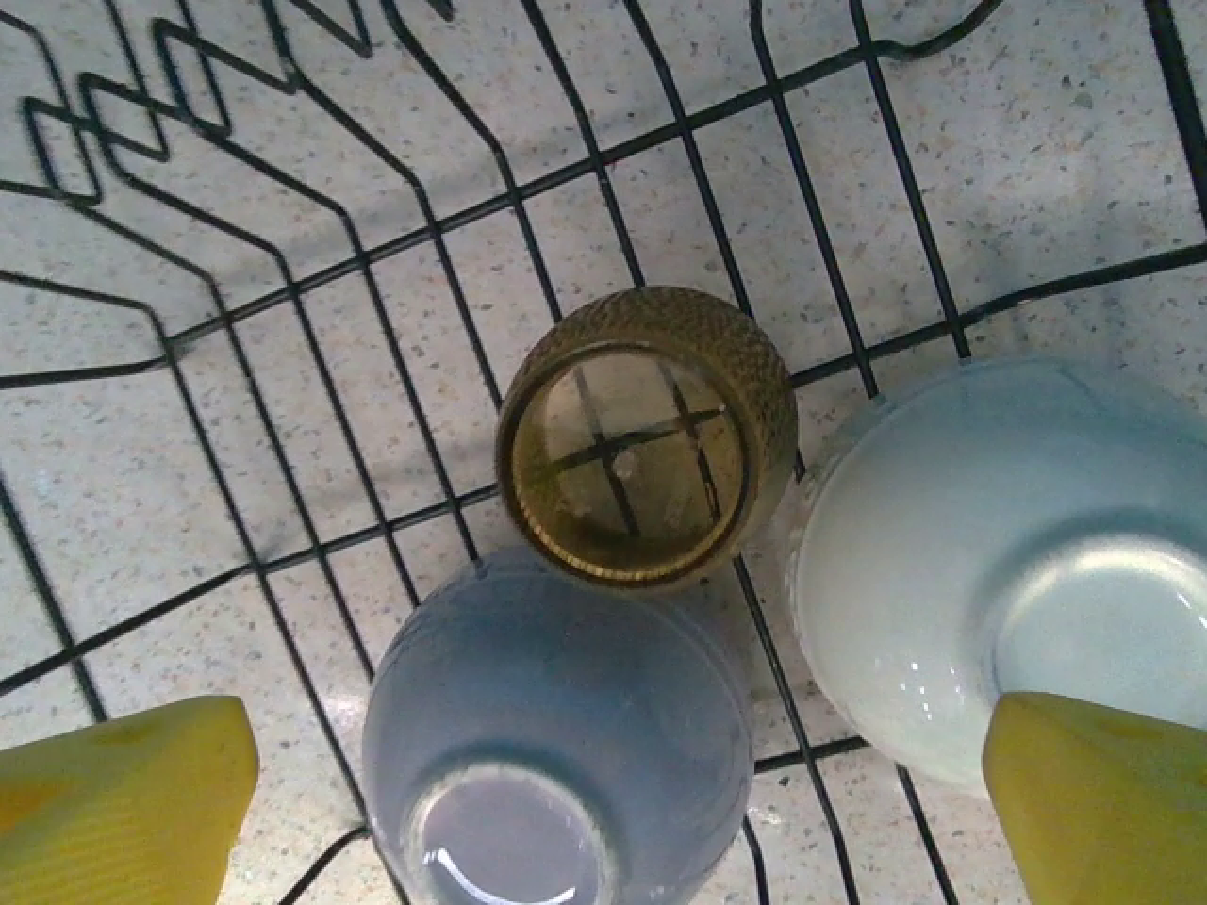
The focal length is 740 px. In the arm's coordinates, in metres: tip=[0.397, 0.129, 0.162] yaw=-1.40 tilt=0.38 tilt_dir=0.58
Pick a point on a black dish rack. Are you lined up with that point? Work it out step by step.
Black dish rack: at (174, 32)
Spot straight below the gripper: (685, 522)
Gap right in the image: about -0.163 m
Gap up in the image: about 0.157 m
Image right, in the arm's axes = (cos(yaw), sin(yaw)) = (cos(-1.40), sin(-1.40)) = (0.170, -0.985)
Image up, in the arm's axes = (-sin(yaw), cos(yaw)) = (0.985, 0.170)
Move = gap right * image right + gap up * image up = -0.163 * (0.170, -0.985) + 0.157 * (0.985, 0.170) = (0.127, 0.187) m
Target = tip + move = (0.397, 0.129) + (0.127, 0.187) = (0.524, 0.316) m
Length of the move = sqrt(0.127^2 + 0.187^2) = 0.226 m
Lined up (within 0.02 m)? 0.226 >= 0.02, so no
